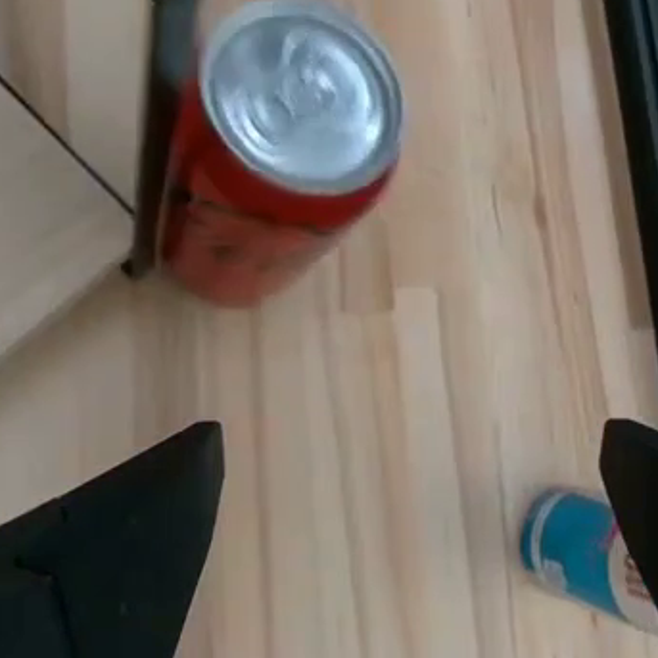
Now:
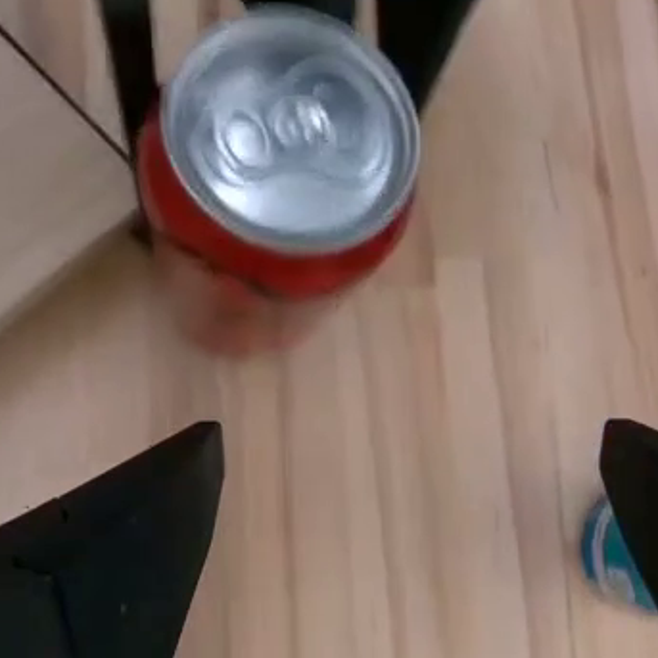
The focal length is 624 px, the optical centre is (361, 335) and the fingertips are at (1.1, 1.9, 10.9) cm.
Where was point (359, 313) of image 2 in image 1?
[325, 337]
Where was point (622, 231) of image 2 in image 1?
[558, 261]
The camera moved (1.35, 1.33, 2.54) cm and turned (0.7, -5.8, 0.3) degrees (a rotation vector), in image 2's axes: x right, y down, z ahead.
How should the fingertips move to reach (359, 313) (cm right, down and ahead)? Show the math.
Match in image 1: (325, 337)
Lens distortion: small
With the camera's turn undone = (325, 337) rotated by (-0.7, 5.8, -0.3) degrees = (388, 345)
Shift in y = 345 − 313 = 32 px
Pixels from centre = 345 − 335 = 10 px
Depth = (focal length × move down − pixels from centre × move ahead) / shift = (624 × 1.33 − 10 × 2.54) / 32 = (829.92 − 25.4) / 32 = 804.52 / 32 = 25.1 cm
Right of the camera = (x − centre x) × depth / focal length = (359 − 361) × 25.1 / 624 = -0.1 cm
Down from the camera = (y − centre y) × depth / focal length = (313 − 335) × 25.1 / 624 = -0.9 cm
Offset = (right, down, depth) − fingertips = (-0.1, -0.9, 25.1) − (1.1, 1.9, 10.9) = (-1.2, -2.8, 14.2) cm
Would closing now pinch that exact spot? no
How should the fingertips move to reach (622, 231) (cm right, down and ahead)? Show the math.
Match in image 1: (558, 261)
Lens distortion: small
With the camera's turn undone = (558, 261) rotated by (-0.7, 5.8, -0.3) degrees = (629, 265)
Shift in y = 265 − 231 = 34 px
Pixels from centre = 265 − 335 = -70 px
Depth = (focal length × move down − pixels from centre × move ahead) / shift = (624 × 1.33 − (-70) × 2.54) / 34 = (829.92 − (-177.8)) / 34 = 1007.72 / 34 = 29.6 cm
Right of the camera = (x − centre x) × depth / focal length = (622 − 361) × 29.6 / 624 = 12.4 cm
Down from the camera = (y − centre y) × depth / focal length = (231 − 335) × 29.6 / 624 = -4.9 cm
Offset = (right, down, depth) − fingertips = (12.4, -4.9, 29.6) − (1.1, 1.9, 10.9) = (11.3, -6.8, 18.7) cm
Would closing now pinch that exact spot? no
